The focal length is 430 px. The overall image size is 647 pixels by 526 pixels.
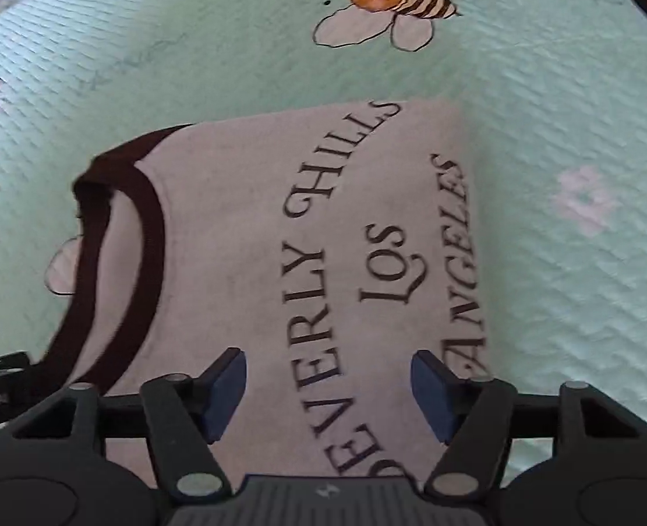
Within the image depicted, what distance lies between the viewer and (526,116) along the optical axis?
0.306 m

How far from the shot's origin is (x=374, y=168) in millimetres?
234

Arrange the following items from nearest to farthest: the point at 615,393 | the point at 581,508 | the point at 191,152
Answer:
the point at 581,508 → the point at 615,393 → the point at 191,152

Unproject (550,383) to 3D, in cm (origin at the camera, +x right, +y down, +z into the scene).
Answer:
(13.5, 7.2, 22.8)

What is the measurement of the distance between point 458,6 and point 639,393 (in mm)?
381

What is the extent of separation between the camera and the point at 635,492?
4.7 centimetres

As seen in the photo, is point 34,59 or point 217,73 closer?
point 217,73

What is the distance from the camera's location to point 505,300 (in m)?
0.255

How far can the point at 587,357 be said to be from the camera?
0.752 ft

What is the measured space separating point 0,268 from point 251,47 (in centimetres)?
32.5

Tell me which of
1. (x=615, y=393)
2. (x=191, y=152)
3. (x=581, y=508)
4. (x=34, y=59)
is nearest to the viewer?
(x=581, y=508)

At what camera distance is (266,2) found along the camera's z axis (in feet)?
1.365

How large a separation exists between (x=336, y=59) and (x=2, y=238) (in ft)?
1.199

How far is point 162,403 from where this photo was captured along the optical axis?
85 mm

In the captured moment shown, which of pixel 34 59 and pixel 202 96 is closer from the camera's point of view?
pixel 202 96

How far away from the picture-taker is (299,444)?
7.39 inches

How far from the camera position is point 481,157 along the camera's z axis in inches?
11.73

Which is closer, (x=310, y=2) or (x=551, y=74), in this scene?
(x=551, y=74)

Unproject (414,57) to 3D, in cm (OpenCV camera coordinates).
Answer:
(8.0, -18.1, 35.1)

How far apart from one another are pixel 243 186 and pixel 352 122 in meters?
0.077

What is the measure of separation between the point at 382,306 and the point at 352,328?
0.017 metres

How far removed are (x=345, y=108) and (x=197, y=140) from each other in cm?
10.3

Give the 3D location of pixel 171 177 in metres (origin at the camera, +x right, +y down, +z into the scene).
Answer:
(-0.101, -0.056, 0.275)
